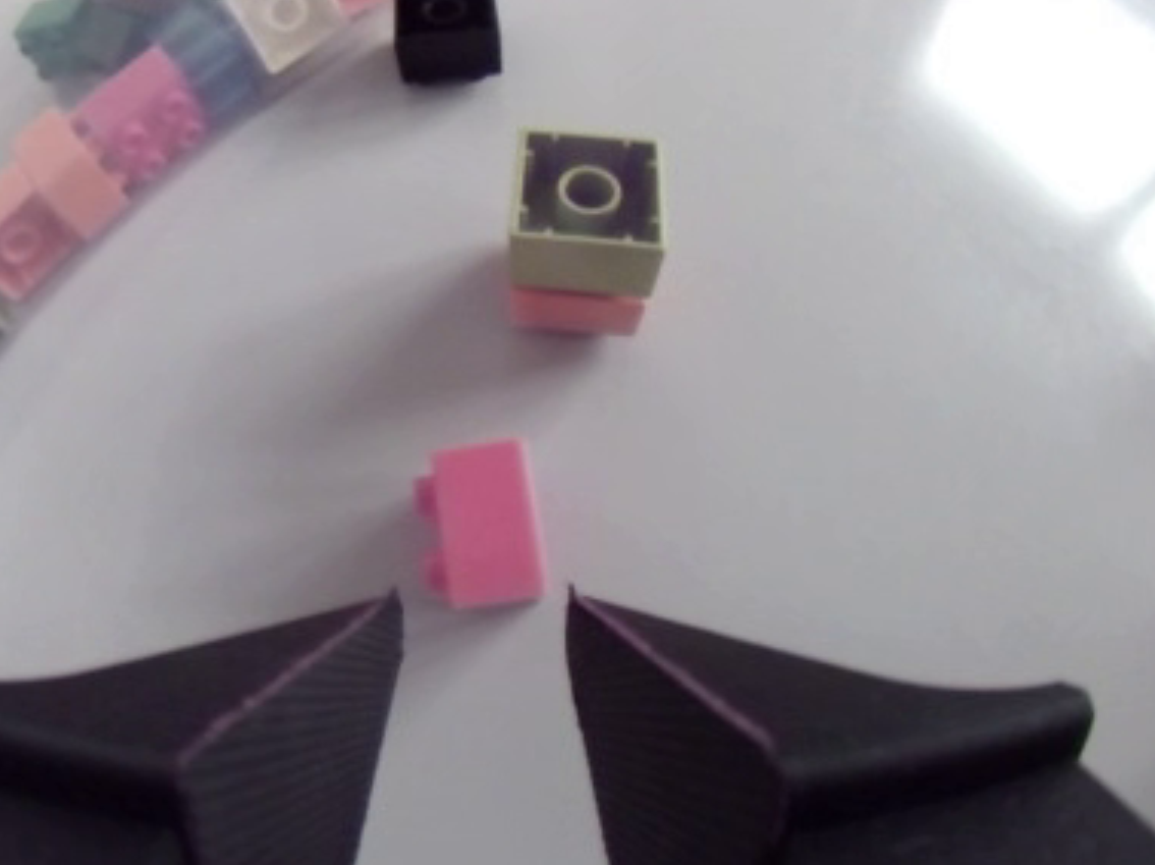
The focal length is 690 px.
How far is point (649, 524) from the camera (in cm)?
16.3
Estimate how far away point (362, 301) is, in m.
0.183
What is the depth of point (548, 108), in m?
0.197
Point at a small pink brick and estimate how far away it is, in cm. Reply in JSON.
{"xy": [548, 310], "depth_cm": 16.2}
